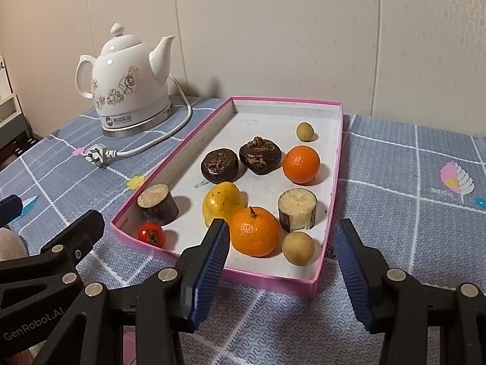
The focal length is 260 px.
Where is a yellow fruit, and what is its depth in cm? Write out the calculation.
Position in the image: (222, 202)
Edge pixels: (205, 222), (237, 187)
Apparent size = sqrt((237 - 205)**2 + (222 - 187)**2) = 47 px
Physical size ~ 4.4 cm
Distance = focal length * physical size / apparent size = 260 * 4.4 / 47 = 24.3 cm
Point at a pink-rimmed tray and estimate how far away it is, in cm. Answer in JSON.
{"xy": [244, 275], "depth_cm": 16.4}
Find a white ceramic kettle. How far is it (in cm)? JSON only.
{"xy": [131, 87], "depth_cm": 36.8}
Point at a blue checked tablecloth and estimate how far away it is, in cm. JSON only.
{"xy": [477, 218], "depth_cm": 21.0}
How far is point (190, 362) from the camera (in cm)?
12.3
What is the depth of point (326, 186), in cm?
27.1
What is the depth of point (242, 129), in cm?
38.9
